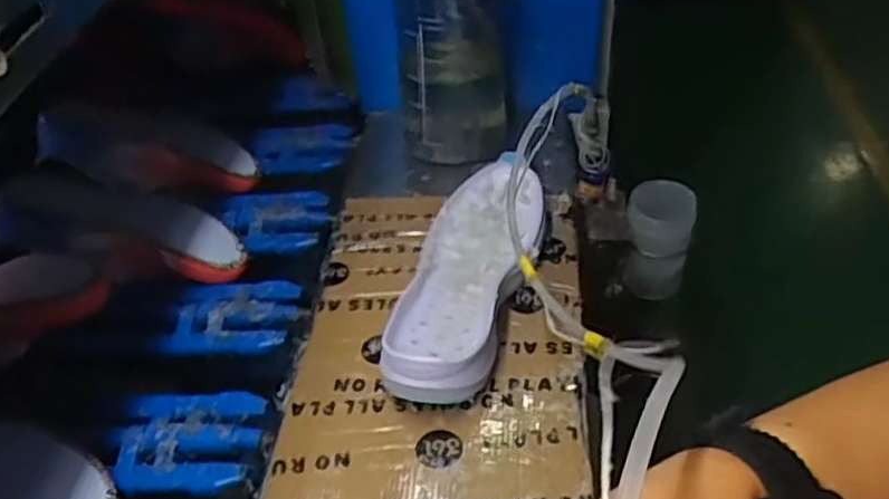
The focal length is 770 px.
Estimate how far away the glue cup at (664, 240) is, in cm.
89.6
